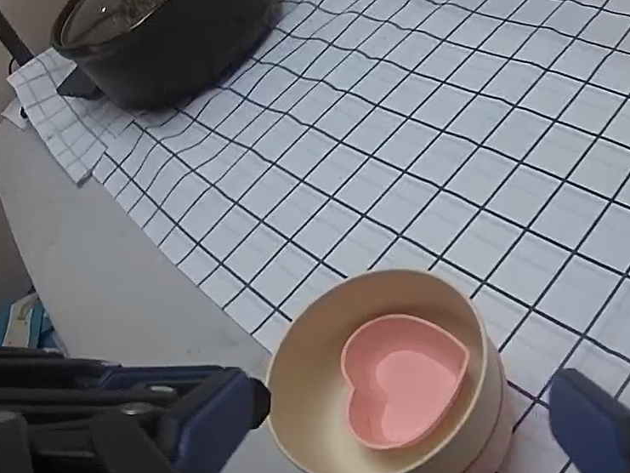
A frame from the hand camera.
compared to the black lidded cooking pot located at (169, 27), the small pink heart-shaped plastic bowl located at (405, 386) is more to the right in this shot.
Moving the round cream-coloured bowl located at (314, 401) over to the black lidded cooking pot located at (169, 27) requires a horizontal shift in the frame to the left.
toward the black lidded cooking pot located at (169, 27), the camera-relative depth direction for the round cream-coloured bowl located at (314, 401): farther
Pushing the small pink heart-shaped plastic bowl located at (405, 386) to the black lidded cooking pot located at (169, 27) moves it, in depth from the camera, farther
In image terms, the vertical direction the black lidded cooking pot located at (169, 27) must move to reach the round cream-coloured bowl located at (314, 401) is down.
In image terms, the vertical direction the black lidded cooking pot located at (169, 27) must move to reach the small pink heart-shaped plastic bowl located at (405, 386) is down.
